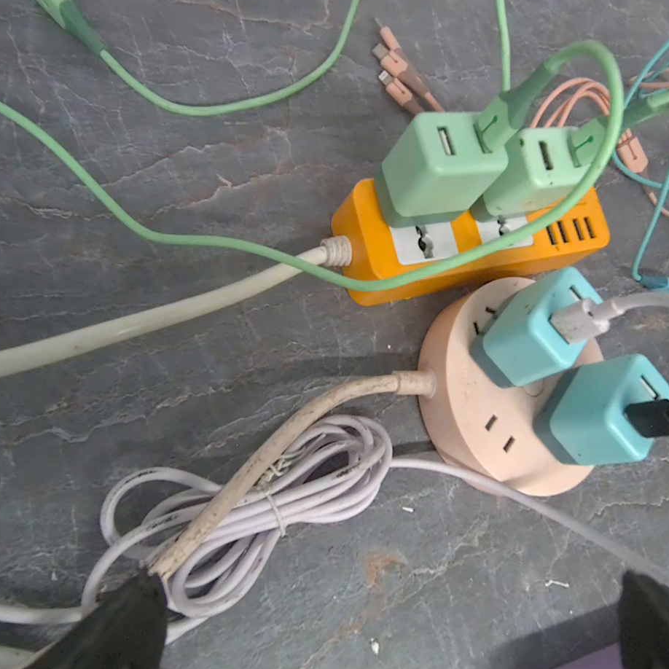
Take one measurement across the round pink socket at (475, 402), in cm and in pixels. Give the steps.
Real span ≈ 7.1 cm
Endpoints: (423, 419), (559, 376)
Span in pixels = sqrt((559 - 423)^2 + (419 - 376)^2) = 143 px
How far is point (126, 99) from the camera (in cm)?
21.9
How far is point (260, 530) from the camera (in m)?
0.183
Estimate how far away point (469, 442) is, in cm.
21.6
